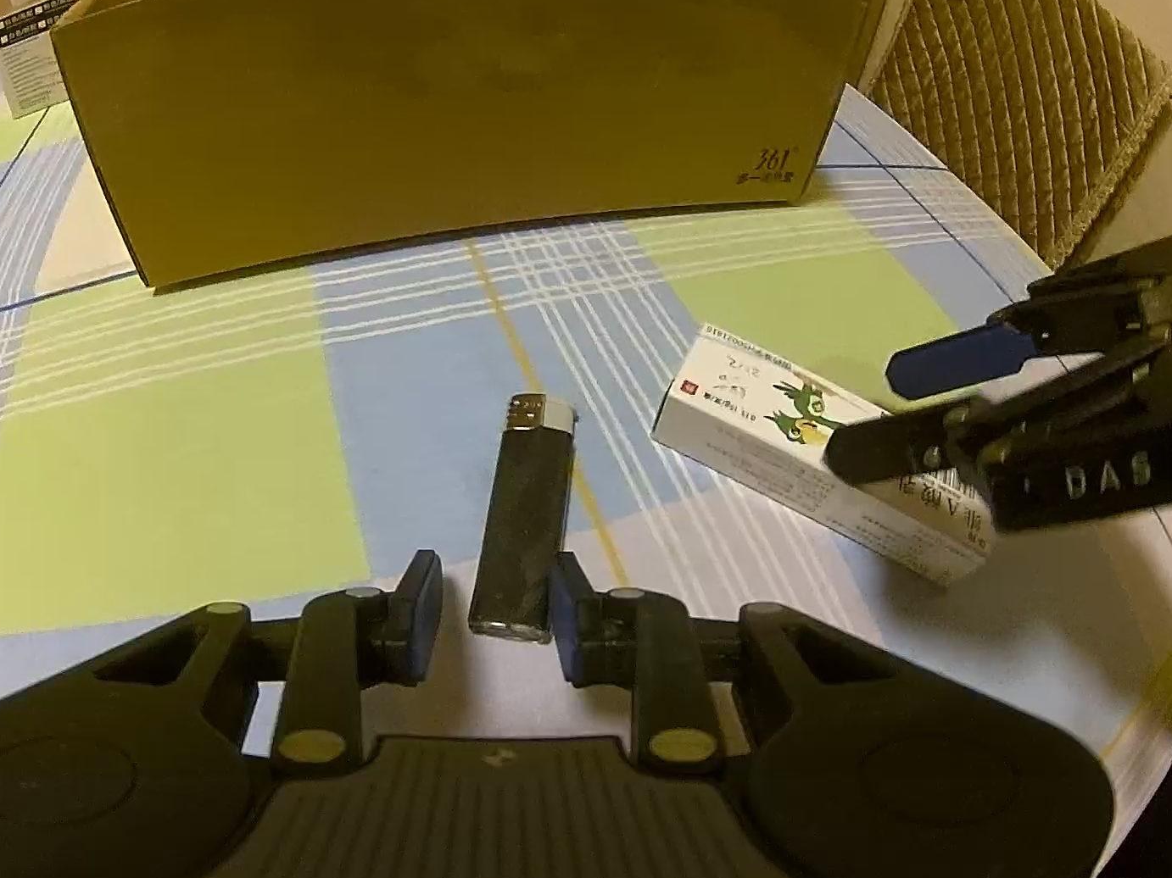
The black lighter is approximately 2 centimetres in width.
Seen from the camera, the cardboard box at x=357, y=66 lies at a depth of 20 centimetres.
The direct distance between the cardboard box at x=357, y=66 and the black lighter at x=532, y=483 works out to 15 centimetres.
